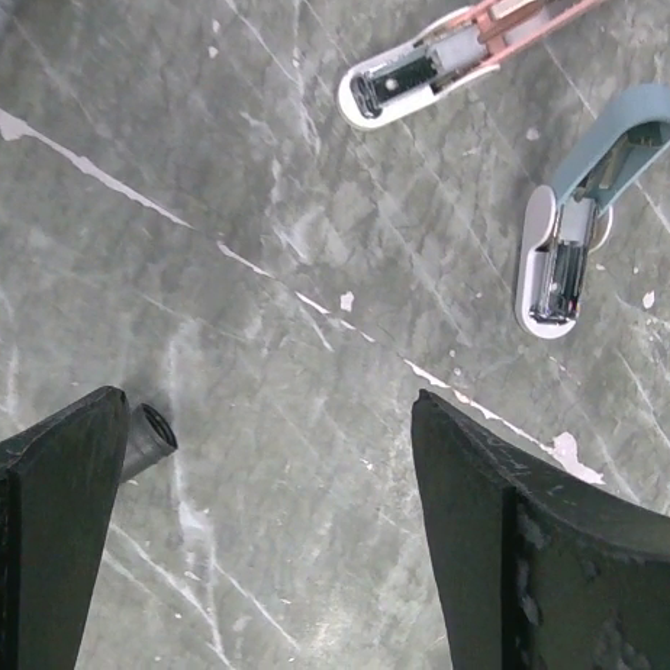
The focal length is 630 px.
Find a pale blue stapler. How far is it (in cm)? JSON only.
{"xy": [630, 137], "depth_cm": 22.6}
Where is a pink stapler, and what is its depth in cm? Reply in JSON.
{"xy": [403, 79], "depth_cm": 26.2}
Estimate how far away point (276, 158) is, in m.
0.273
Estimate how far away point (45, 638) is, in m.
0.101
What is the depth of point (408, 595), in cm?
29.7
